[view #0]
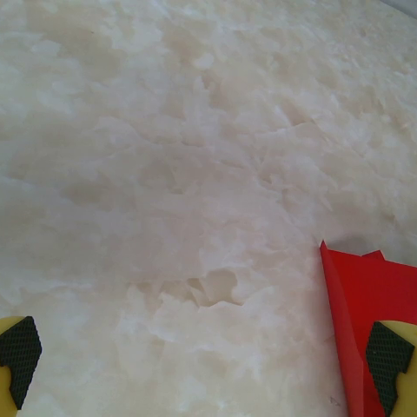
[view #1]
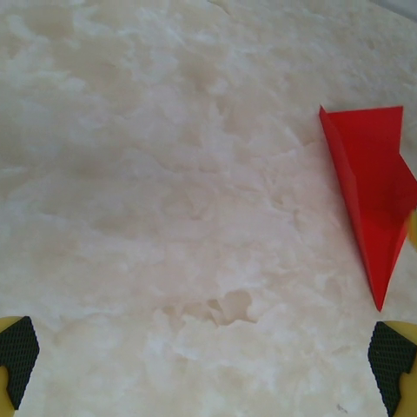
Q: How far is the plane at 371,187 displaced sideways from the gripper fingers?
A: Right 7.1 inches
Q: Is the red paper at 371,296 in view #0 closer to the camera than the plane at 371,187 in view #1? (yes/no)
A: Yes
